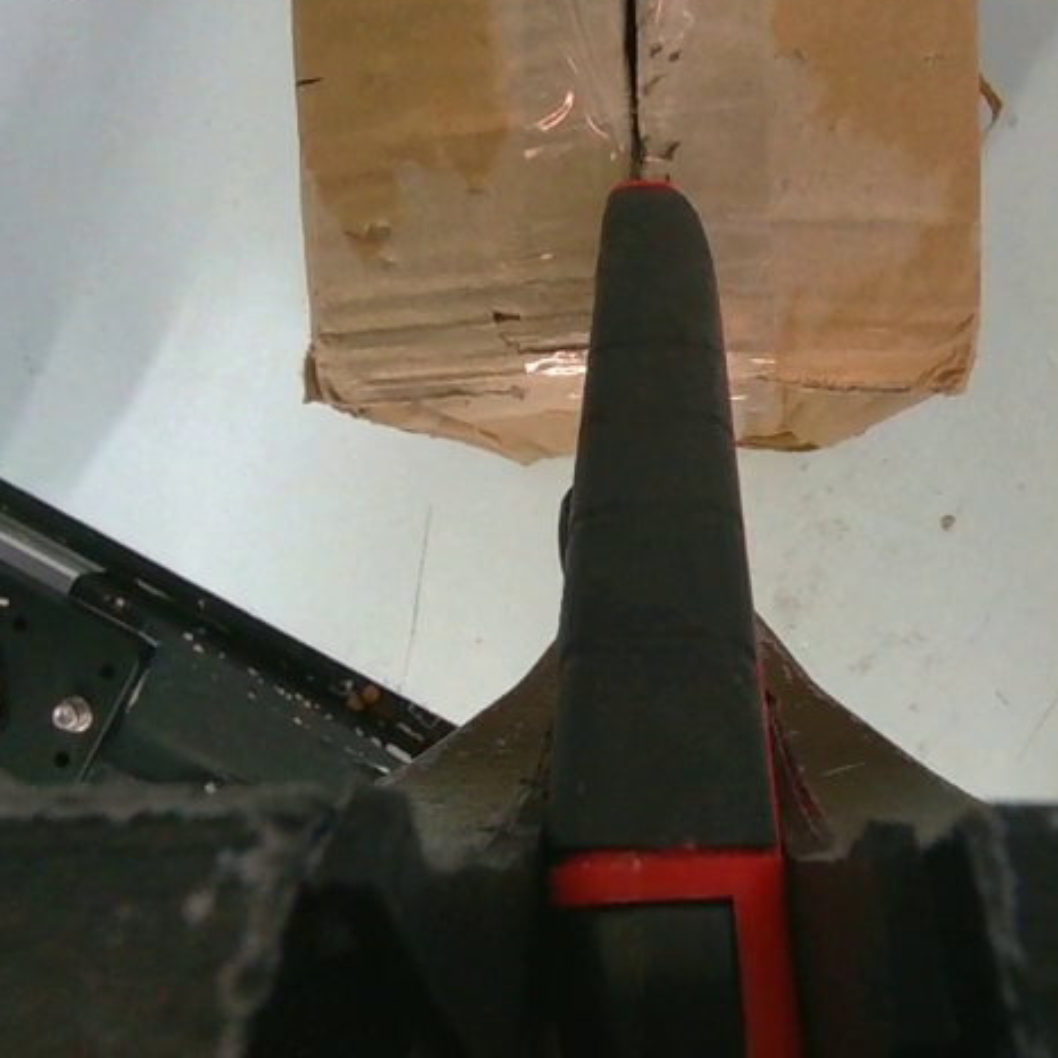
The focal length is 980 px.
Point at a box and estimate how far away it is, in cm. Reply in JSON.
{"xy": [795, 71], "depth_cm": 18.1}
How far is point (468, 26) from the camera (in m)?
0.18
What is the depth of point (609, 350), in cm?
12.5
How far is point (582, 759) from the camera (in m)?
0.08
